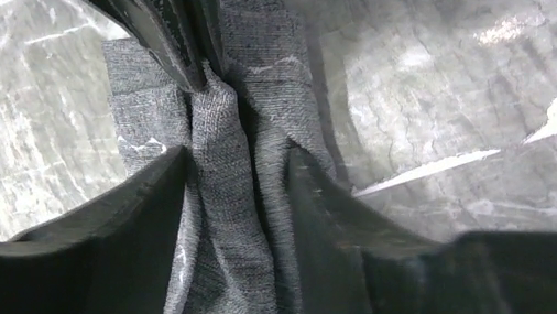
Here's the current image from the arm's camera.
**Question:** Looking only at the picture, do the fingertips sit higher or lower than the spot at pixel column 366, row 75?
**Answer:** lower

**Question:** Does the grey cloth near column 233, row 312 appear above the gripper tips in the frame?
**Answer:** no

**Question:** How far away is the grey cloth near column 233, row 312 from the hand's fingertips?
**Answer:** approximately 5.4 cm

